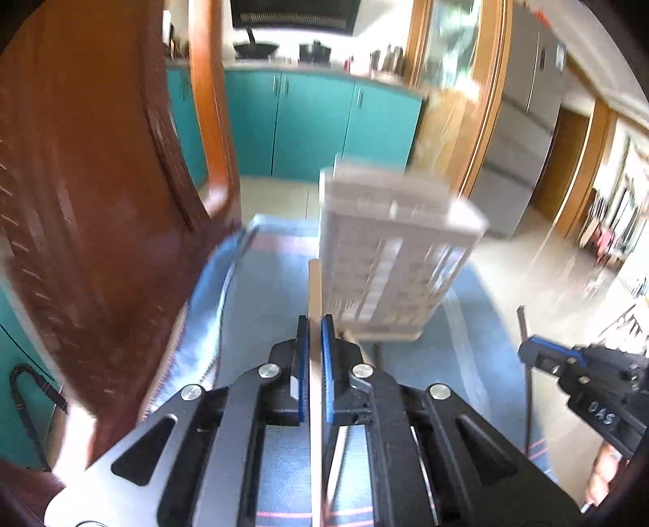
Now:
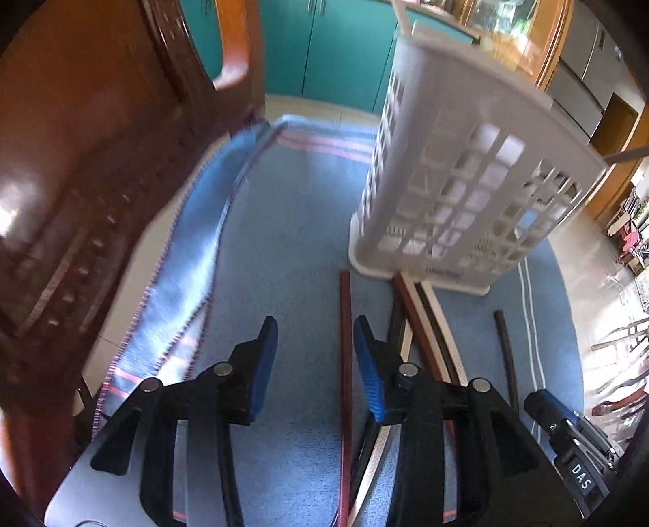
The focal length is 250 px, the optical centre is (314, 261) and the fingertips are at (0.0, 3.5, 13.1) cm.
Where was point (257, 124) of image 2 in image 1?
[236, 231]
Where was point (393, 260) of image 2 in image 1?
[337, 326]
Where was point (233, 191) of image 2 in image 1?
[226, 286]
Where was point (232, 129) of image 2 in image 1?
[219, 239]
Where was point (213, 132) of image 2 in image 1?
[208, 246]
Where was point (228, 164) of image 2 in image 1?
[219, 267]
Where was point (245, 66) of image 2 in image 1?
[226, 191]
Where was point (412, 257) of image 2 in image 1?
[349, 323]
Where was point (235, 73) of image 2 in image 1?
[219, 197]
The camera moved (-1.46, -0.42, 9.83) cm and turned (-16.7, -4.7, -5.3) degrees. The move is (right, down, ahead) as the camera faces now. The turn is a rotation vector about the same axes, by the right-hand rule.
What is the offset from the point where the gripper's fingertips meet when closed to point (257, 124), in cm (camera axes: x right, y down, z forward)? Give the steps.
In image 1: (236, 231)
Lens distortion: too large to triangulate
Depth ≈ 23.0 cm
Right of the camera ≈ -6.0 cm
Down from the camera ≈ -14.5 cm
From the fingertips = (right, down, depth) - fingertips = (-6.0, -14.5, 23.0) - (0.0, 3.5, 13.1) = (-6.0, -18.0, 9.9) cm
Is that point where the fingertips would close? no
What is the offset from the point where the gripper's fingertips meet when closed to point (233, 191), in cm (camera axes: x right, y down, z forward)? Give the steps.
In image 1: (226, 286)
Lens distortion: too large to triangulate
Depth ≈ 19.6 cm
Right of the camera ≈ -6.8 cm
Down from the camera ≈ -5.8 cm
From the fingertips = (right, down, depth) - fingertips = (-6.8, -5.8, 19.6) - (0.0, 3.5, 13.1) = (-6.8, -9.3, 6.5) cm
Is that point where the fingertips would close? no
